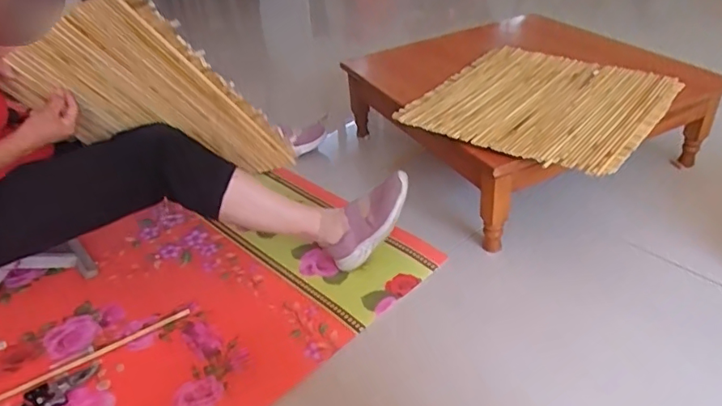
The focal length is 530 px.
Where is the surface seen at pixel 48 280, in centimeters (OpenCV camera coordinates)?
(-69.1, 17.1, 118.4)

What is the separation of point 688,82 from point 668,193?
0.296 m

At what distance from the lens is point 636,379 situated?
3.014 ft

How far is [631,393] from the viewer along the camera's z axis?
3.000 ft

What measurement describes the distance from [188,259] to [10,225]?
392 millimetres

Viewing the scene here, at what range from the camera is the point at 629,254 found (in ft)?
3.323

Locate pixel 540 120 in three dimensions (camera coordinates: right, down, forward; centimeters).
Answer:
(36.9, -16.9, 110.1)

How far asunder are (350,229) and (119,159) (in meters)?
0.445

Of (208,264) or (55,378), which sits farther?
(208,264)

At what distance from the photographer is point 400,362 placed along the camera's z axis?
3.197 feet

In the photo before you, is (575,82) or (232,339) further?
(575,82)

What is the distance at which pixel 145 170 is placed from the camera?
37.47 inches

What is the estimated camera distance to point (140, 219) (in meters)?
1.363

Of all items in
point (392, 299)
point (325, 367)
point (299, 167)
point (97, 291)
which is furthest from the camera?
point (299, 167)

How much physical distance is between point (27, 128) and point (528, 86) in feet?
3.349

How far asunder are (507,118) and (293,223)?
0.495 m

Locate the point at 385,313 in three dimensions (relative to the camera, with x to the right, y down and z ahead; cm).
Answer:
(4.8, 21.3, 103.2)

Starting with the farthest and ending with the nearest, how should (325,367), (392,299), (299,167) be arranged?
(299,167) > (392,299) > (325,367)

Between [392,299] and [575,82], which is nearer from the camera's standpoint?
[392,299]

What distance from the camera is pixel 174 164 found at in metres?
0.974

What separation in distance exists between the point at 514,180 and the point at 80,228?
0.842m

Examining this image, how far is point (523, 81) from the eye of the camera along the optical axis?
126.0 centimetres

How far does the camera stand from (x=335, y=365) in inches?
37.17
